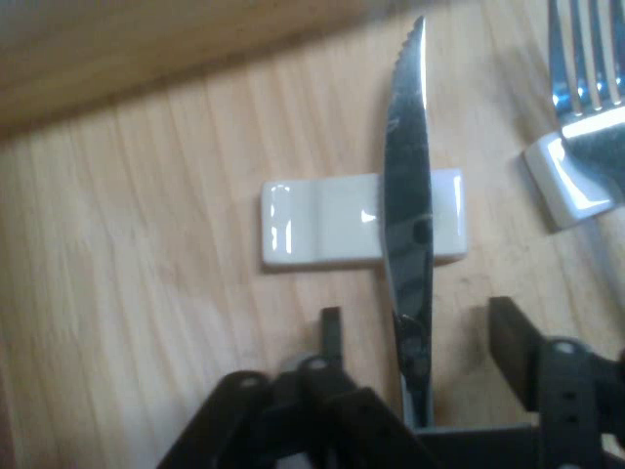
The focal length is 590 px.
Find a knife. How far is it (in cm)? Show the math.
Position in the image: (408, 187)
Endpoints: (382, 223), (432, 222)
Apparent size = √((432 - 382)² + (223 - 222)²) = 50 px
Actual size ≈ 1.7 cm
Depth = focal length · actual size / apparent size = 590 · 1.7 / 50 = 20.1 cm
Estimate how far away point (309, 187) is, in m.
0.22
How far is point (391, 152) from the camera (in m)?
0.21
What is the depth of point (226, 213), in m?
0.24
